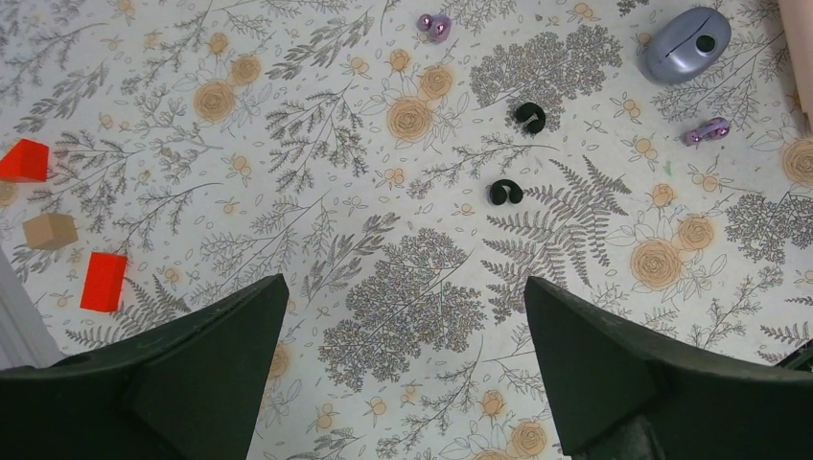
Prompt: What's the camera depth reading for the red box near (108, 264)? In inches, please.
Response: 14.2 inches, roughly.

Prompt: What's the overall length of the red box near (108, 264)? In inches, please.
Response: Maybe 2.0 inches.

